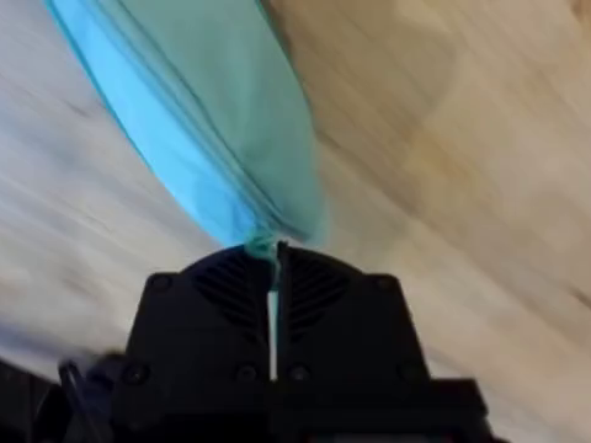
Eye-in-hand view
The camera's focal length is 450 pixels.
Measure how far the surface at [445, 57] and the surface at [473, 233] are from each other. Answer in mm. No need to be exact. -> 128
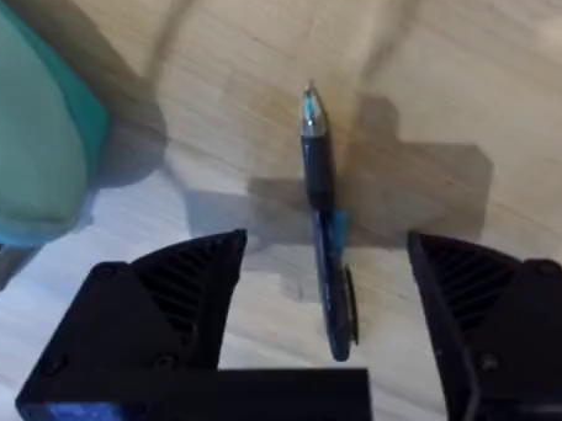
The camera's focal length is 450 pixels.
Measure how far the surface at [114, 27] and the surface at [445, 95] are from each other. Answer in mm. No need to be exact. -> 132
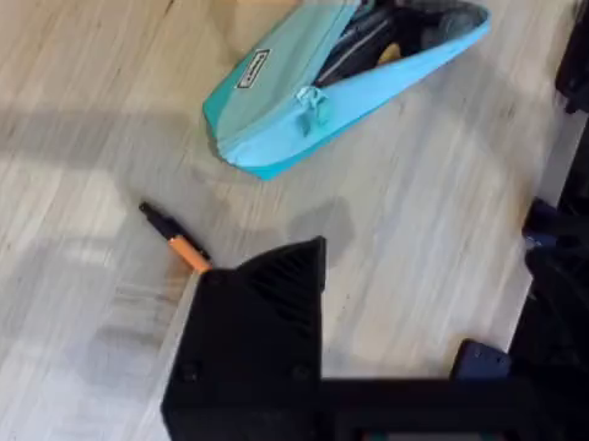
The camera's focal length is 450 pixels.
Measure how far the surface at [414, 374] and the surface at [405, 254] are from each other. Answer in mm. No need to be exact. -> 121
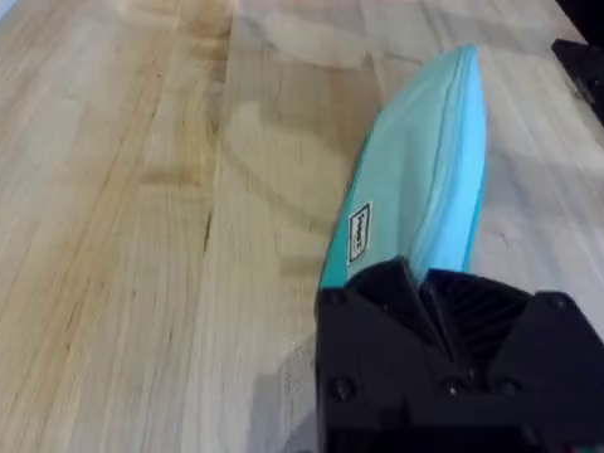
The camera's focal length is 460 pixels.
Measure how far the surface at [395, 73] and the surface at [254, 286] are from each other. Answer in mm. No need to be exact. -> 279
